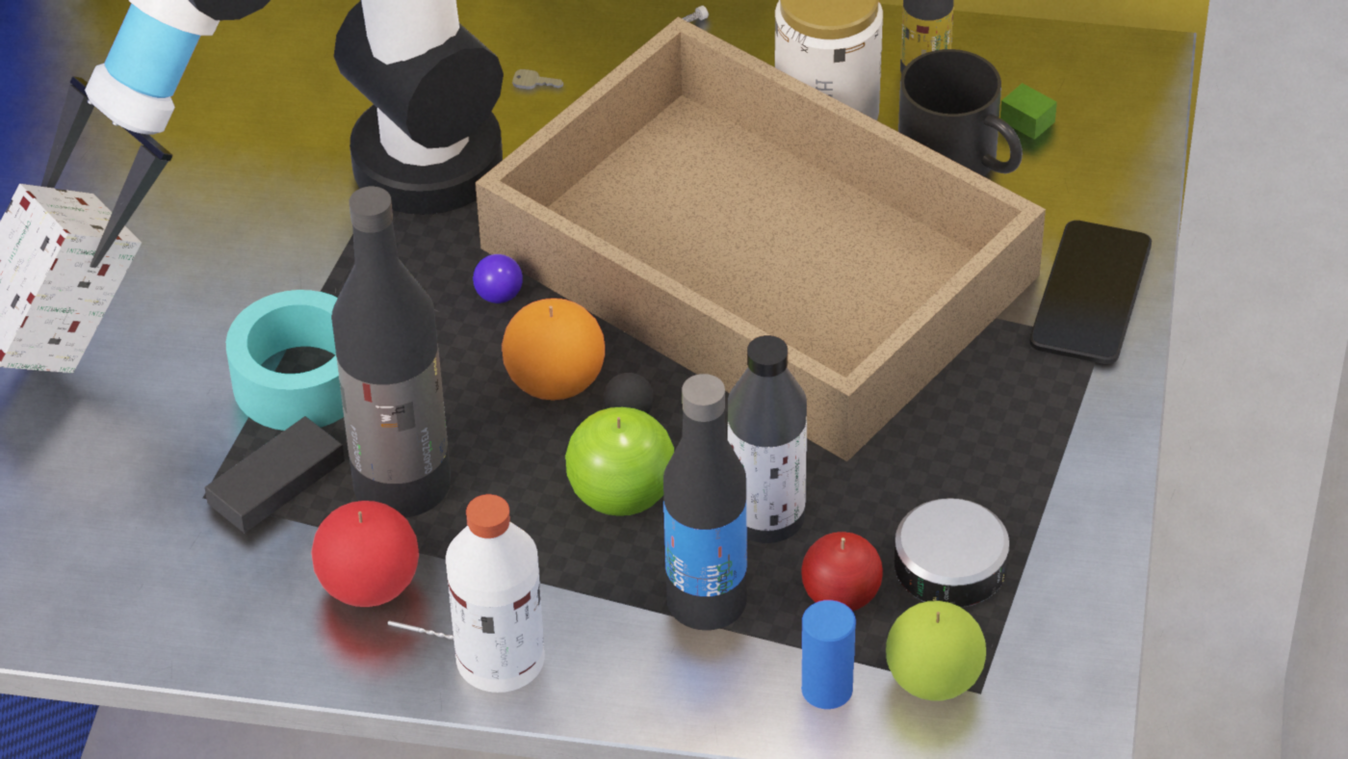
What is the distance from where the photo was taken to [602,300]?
8.933ft

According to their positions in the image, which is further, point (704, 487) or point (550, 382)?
point (550, 382)

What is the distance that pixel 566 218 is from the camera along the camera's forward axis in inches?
110.83

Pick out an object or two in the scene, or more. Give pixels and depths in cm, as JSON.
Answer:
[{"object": "ball", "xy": [629, 393], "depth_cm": 263.2}]

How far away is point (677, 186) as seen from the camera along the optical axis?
2839 mm

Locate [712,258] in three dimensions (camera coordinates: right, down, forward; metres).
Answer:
(0.031, -0.099, 2.780)

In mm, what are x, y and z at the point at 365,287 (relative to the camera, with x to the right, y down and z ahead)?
(-223, -66, 2443)

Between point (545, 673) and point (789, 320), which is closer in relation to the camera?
point (545, 673)

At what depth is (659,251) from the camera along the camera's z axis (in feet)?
9.141

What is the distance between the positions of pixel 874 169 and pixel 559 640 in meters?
0.531

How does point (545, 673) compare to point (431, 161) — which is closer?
point (545, 673)

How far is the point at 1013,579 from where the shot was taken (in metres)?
2.545

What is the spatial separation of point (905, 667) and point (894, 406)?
28.8 cm

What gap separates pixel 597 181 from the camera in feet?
9.333

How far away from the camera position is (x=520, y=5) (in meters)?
3.006

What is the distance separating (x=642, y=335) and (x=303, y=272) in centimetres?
29.3

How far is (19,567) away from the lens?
257.0 cm

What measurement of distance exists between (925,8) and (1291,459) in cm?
114.8
